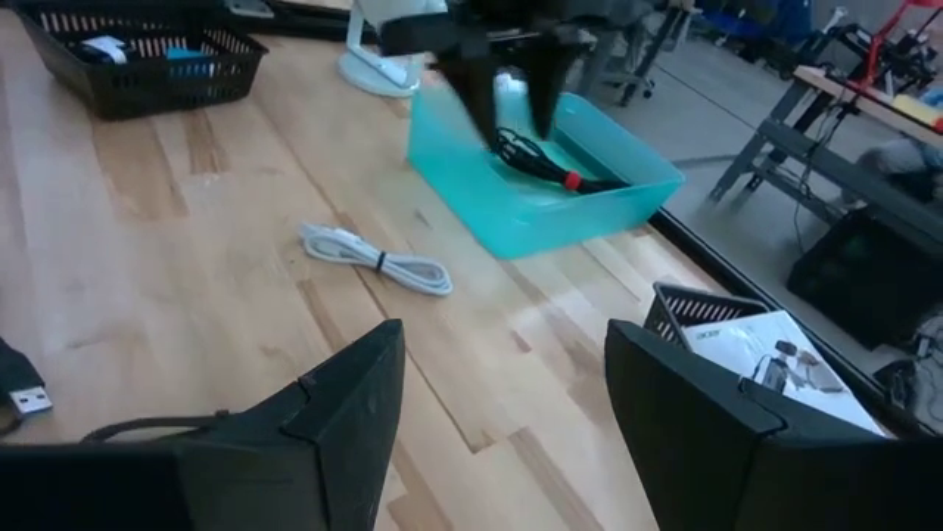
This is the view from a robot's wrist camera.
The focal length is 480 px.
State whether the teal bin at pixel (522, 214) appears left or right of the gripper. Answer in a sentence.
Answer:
To grasp the teal bin, the jaws have to slide right.
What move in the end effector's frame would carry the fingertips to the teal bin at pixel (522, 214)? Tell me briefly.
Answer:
Shift 0.031 m right, 0.040 m down and 0.271 m forward.
